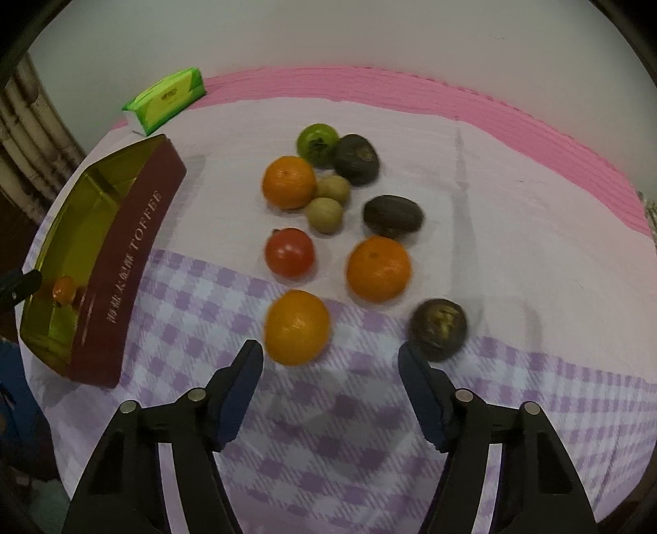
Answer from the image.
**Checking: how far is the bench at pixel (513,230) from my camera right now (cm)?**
16.9

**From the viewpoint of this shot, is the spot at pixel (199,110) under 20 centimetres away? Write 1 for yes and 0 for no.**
0

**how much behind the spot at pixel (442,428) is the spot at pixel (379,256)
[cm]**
7.3

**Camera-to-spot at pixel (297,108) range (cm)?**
25.7

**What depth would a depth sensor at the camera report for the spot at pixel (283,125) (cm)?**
24.0

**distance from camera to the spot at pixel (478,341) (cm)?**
13.5

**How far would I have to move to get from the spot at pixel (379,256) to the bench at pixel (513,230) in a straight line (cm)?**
13.5

